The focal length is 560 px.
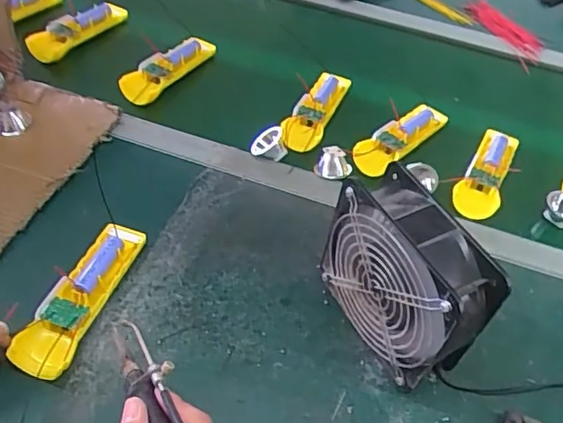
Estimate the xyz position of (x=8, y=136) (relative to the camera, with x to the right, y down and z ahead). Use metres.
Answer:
(-0.327, -0.090, 0.666)

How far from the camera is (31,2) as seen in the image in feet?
2.812

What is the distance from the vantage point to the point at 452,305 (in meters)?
0.394

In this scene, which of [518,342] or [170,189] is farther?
[170,189]

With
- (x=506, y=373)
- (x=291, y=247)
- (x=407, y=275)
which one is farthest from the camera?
(x=291, y=247)

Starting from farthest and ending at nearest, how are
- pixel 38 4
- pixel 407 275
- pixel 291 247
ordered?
1. pixel 38 4
2. pixel 291 247
3. pixel 407 275

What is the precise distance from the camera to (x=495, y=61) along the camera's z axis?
0.894 metres

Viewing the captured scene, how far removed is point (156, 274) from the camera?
0.558m

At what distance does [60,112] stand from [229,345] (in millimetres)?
385

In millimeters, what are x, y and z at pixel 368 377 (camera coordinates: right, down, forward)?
(79, 150, 504)

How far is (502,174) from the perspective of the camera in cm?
67.3

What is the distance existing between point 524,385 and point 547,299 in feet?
0.355

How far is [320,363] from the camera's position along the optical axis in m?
0.512

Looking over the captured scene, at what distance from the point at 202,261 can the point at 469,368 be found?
0.278 metres

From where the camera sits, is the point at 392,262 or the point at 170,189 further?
the point at 170,189

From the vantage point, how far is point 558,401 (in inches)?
19.72

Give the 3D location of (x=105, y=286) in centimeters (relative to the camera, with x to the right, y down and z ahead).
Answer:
(-16.8, 7.2, 53.0)

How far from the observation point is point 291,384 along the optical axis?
1.628ft

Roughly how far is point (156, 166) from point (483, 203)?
1.268ft

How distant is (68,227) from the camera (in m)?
0.572

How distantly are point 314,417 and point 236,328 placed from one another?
0.109m

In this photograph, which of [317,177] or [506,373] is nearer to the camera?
[506,373]

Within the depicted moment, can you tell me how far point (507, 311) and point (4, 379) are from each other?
47.0cm
